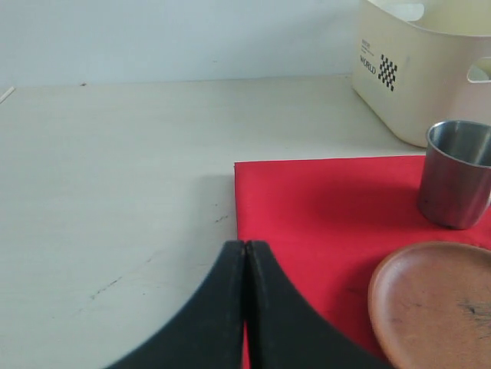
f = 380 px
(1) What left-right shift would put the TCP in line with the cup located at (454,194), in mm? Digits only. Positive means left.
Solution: -177
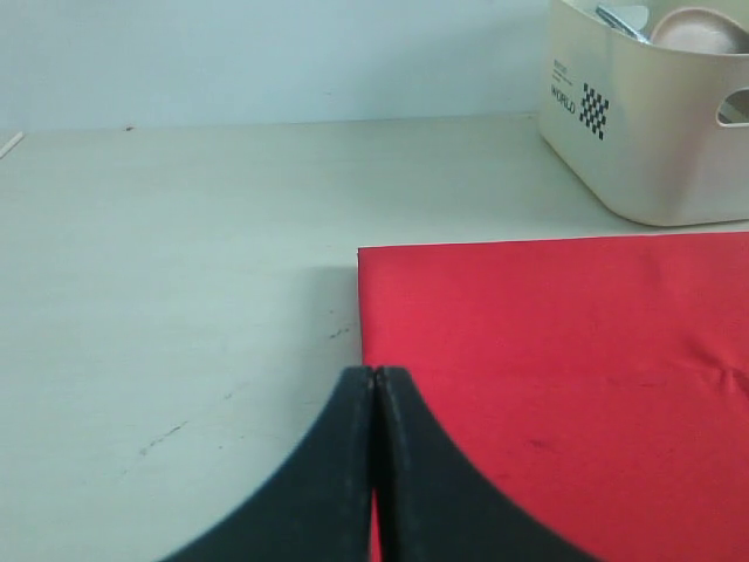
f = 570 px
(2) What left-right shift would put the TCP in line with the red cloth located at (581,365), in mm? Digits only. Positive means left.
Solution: -121
